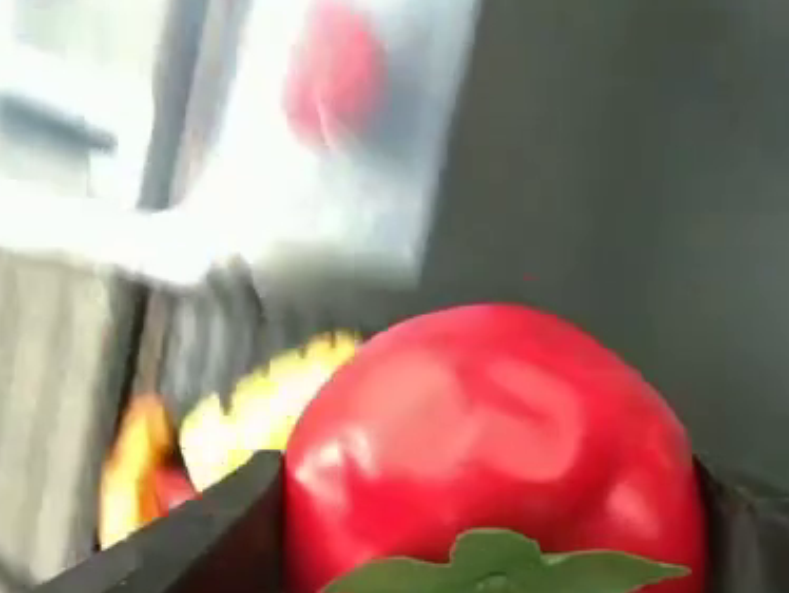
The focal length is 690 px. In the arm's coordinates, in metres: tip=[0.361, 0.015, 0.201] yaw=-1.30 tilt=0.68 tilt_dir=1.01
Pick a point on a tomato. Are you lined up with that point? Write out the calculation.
Tomato: pixel (490, 532)
Going straight down, the gripper lands at: (491, 481)
Gap right in the image ≈ 0.011 m
Gap up in the image ≈ -0.005 m
Image right, in the arm's axes = (cos(yaw), sin(yaw)) = (cos(-1.30), sin(-1.30)) = (0.267, -0.964)
Image up, in the arm's axes = (-sin(yaw), cos(yaw)) = (0.964, 0.267)
Move = gap right · image right + gap up · image up = 0.011 · (0.267, -0.964) + (-0.005) · (0.964, 0.267) = (-0.002, -0.012) m
Goal = tip + move = (0.361, 0.015) + (-0.002, -0.012) = (0.359, 0.003) m
Distance to move = √((-0.002)² + (-0.012)²) = 0.012 m
Lined up (within 0.02 m)? 0.012 < 0.02, so yes
